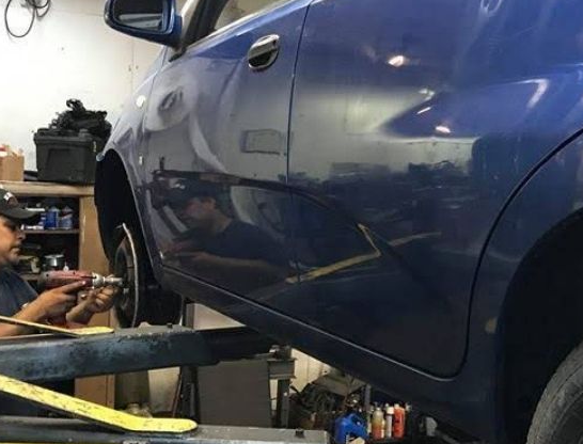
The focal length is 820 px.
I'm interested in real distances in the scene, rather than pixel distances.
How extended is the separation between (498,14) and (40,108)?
4.95m

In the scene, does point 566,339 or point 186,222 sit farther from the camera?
point 186,222

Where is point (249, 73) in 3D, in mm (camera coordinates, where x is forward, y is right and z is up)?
(1889, -96, 340)

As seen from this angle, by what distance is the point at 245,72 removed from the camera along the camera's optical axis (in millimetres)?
1915

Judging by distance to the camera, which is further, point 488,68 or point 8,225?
point 8,225

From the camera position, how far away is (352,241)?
1503 millimetres

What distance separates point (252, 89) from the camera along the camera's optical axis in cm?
186

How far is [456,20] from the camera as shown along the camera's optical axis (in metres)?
1.28

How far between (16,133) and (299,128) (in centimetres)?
443

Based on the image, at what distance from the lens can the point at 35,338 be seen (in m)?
2.31

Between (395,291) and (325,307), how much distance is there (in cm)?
25

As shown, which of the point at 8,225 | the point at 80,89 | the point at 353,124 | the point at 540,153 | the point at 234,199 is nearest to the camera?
the point at 540,153

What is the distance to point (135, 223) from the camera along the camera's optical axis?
9.45ft

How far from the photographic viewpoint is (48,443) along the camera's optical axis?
1.46m

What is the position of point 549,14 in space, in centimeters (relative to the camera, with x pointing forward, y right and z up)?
(113, 35, 28)

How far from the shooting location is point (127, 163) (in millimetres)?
2673

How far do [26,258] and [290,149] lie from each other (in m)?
3.73

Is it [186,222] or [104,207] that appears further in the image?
[104,207]

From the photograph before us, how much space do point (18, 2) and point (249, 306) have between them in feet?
14.6

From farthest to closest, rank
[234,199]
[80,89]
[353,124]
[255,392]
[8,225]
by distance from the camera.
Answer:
[80,89]
[255,392]
[8,225]
[234,199]
[353,124]

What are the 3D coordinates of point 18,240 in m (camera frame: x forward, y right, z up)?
(3.13, -1.04, -0.07)

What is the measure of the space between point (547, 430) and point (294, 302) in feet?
2.35

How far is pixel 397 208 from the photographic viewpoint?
137cm
